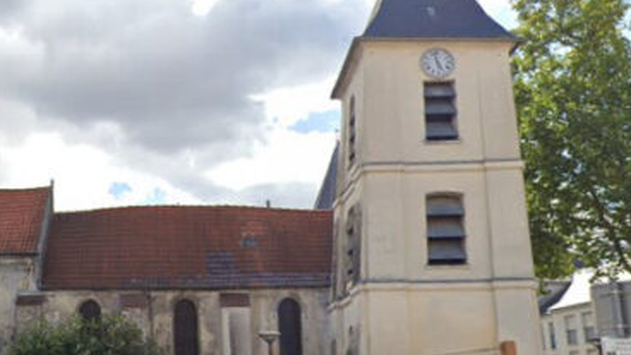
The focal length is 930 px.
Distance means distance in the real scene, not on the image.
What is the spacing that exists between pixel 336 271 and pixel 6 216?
14.4m

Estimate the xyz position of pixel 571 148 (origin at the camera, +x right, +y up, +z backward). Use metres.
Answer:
(8.64, 0.99, -31.91)

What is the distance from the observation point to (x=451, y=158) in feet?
98.7

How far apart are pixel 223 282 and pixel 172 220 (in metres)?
4.74

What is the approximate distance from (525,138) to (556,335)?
1506 inches

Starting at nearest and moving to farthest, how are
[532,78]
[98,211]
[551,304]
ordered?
[532,78], [98,211], [551,304]

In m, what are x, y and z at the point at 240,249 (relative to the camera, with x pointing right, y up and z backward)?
(-3.23, -3.11, -39.96)

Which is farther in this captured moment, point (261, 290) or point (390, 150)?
point (261, 290)

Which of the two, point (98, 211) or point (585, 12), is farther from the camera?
point (98, 211)

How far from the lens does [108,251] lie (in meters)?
39.2

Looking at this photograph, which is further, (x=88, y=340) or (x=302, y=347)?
(x=302, y=347)

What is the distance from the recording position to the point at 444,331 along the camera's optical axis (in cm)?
2879

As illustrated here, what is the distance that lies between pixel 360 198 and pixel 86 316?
13672 mm

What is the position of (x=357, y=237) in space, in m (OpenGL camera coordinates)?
(1.38, -1.99, -30.92)

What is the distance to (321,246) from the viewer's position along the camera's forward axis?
132 feet

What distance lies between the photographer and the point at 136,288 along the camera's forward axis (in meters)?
37.7

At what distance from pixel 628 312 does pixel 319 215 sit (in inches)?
1289

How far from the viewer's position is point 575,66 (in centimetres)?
3245

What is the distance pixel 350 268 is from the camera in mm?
31754

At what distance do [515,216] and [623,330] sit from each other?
2010 centimetres

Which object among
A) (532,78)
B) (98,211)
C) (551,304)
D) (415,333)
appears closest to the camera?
(415,333)

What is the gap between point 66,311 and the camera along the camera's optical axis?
121 feet

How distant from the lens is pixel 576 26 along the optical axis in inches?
1299
